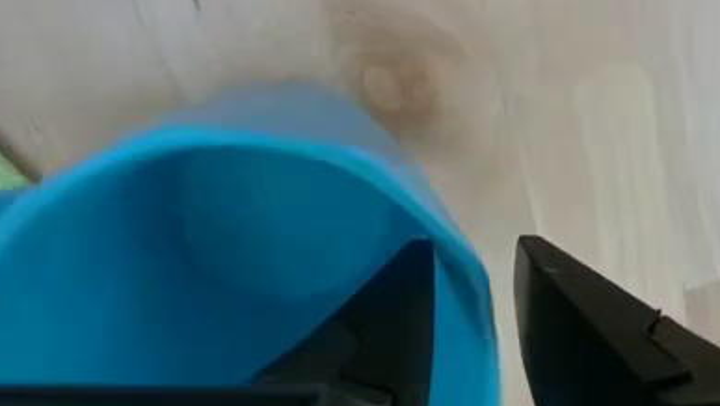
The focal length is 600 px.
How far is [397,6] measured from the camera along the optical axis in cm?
17.5

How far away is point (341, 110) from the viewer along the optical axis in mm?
171

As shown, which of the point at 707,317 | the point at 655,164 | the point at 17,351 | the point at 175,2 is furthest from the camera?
the point at 707,317

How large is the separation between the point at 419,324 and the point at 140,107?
135 millimetres

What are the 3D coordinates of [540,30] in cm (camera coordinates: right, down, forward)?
(5.6, -5.3, 17.8)

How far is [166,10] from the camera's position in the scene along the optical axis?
6.81 inches

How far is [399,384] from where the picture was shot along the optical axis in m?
0.062

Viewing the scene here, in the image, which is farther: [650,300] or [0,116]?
[650,300]

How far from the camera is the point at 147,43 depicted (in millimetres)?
176

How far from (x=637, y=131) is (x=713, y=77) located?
0.030 m

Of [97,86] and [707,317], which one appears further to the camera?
[707,317]

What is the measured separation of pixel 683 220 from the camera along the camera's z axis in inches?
7.98

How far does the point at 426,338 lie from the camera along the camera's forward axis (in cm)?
8.1

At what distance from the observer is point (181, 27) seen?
175 millimetres

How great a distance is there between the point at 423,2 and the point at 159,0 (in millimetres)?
76

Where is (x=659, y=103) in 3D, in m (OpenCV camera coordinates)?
(0.098, -0.032, 0.188)

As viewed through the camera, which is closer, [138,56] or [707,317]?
[138,56]

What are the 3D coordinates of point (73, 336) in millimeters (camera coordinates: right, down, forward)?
(-53, 24, 117)

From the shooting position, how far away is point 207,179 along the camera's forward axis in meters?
0.174

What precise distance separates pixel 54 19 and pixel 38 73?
17 millimetres

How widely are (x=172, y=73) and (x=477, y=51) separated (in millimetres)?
92

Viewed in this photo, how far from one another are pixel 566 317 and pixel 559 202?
0.438 feet

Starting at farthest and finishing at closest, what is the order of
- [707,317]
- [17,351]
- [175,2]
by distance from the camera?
[707,317]
[175,2]
[17,351]
